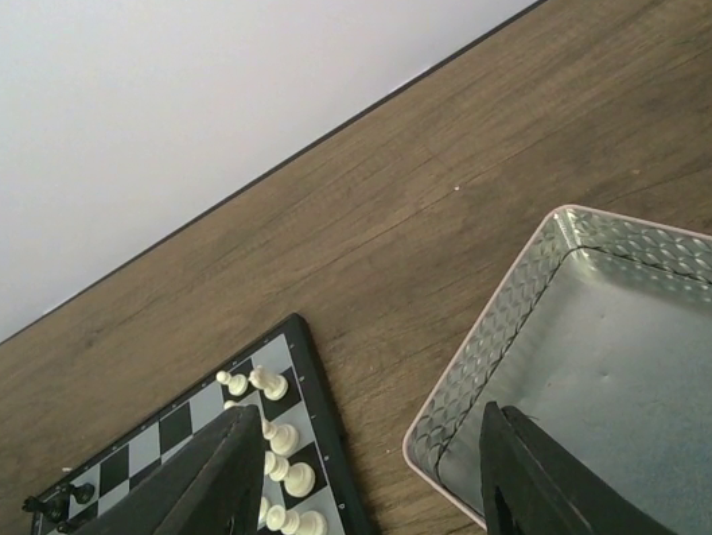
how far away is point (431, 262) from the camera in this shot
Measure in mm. roughly 395 millimeters
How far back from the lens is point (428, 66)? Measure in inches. roughly 22.3 inches
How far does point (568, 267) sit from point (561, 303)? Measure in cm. roughly 2.6 centimeters
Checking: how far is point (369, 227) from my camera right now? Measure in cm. roughly 45.2 centimeters
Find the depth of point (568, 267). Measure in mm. roughly 329 millimeters
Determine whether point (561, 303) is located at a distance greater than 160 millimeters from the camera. yes
